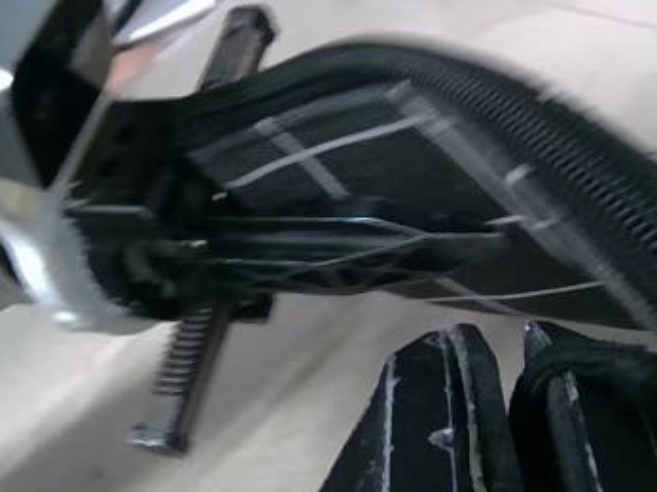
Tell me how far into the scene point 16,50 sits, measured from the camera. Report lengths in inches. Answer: 5.1 inches
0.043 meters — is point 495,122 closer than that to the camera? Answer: No
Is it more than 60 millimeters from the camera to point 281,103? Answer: Yes
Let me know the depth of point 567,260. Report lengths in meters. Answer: 0.088 meters
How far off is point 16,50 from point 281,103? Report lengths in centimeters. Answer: 4.4 centimeters
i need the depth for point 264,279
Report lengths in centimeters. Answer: 16.5 centimeters
